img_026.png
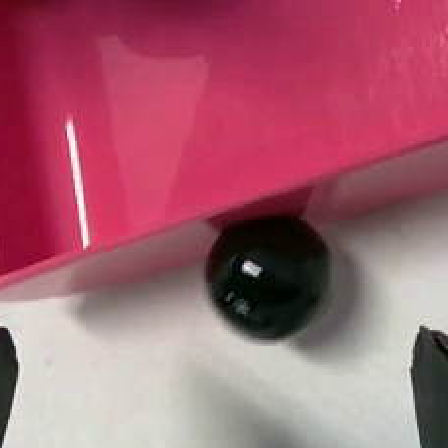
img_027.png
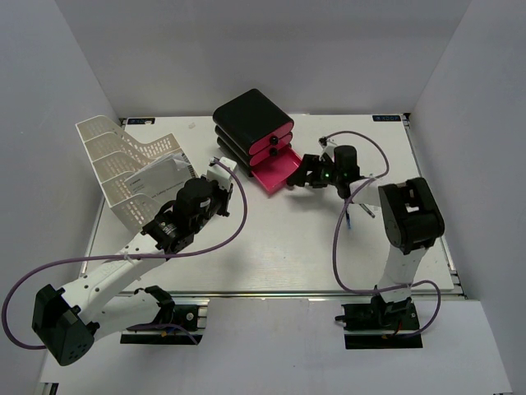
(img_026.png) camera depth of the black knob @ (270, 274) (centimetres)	17.1
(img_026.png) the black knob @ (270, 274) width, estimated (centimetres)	2.8
